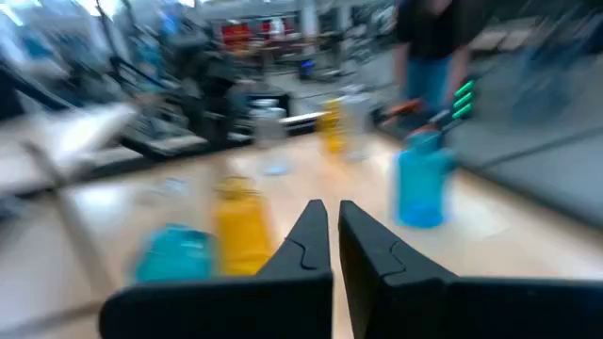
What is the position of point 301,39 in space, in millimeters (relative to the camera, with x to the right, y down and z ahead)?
(22, -1657, 3905)

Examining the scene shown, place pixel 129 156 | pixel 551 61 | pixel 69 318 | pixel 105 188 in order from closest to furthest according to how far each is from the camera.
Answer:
pixel 69 318, pixel 105 188, pixel 129 156, pixel 551 61

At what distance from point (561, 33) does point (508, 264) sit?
127.29 inches

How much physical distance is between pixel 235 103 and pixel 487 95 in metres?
3.29

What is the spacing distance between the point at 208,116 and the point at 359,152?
0.28m

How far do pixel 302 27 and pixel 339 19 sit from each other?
0.47 meters

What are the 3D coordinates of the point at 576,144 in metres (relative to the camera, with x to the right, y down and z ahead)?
(2.190, -0.194, 2.413)

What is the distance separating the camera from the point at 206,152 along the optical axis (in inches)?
26.69

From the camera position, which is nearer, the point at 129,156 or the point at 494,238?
the point at 494,238

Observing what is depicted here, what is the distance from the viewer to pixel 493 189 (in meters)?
0.43

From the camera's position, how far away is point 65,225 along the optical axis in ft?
1.46

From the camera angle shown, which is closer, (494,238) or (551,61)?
(494,238)

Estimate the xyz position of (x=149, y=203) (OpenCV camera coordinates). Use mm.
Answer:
(-241, 56, 489)

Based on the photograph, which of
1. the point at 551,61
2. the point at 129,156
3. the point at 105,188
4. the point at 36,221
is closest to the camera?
the point at 36,221

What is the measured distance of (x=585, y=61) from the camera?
254.8 cm

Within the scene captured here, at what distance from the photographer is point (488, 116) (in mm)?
3134

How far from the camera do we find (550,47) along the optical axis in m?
2.62

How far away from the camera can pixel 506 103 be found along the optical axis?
117.13 inches

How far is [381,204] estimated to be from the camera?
1.403 feet

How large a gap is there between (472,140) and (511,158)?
1.434 feet

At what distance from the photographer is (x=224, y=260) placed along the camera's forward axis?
30.7 centimetres

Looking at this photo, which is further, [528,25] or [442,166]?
[528,25]

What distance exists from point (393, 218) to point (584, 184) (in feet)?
7.43
